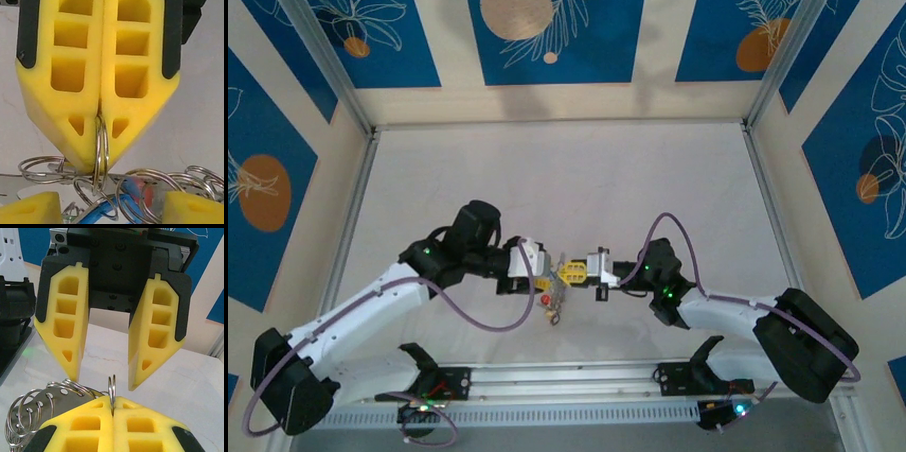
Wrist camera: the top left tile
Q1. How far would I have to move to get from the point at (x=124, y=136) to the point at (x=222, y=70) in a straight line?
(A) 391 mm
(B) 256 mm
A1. (B) 256 mm

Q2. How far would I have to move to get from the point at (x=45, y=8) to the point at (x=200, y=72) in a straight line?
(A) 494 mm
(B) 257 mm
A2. (B) 257 mm

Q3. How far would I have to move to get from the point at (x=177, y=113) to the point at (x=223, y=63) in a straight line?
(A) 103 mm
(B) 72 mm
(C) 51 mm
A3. (B) 72 mm

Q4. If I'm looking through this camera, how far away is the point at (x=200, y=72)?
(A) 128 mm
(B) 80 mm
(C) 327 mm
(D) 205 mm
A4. (C) 327 mm

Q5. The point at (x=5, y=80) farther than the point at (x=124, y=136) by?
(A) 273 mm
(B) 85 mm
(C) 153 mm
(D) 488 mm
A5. (A) 273 mm

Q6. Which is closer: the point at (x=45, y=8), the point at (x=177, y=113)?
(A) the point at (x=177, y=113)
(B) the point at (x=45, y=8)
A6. (B) the point at (x=45, y=8)

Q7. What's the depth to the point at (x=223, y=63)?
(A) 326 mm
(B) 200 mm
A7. (A) 326 mm

